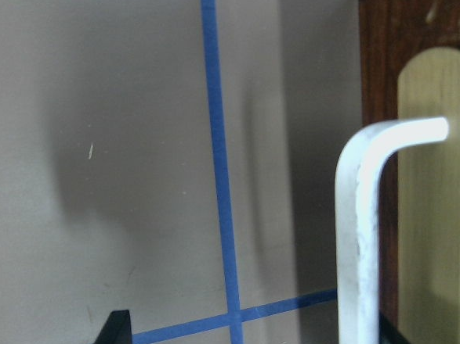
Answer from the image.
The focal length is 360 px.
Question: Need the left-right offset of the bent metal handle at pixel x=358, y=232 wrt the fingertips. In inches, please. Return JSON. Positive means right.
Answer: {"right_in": 1.6}

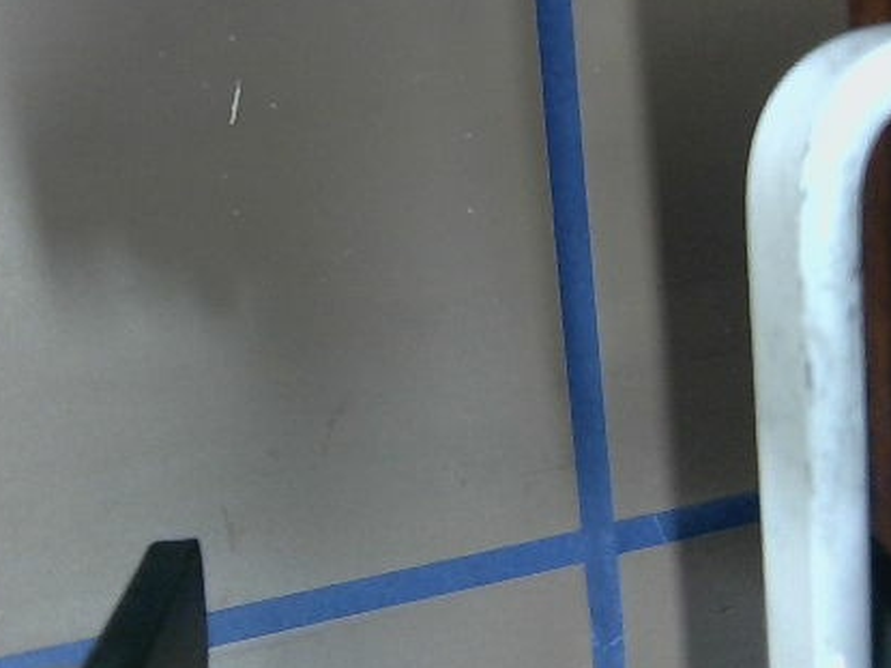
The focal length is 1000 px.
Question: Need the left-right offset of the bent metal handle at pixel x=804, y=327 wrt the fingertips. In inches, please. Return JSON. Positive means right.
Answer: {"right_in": 1.5}

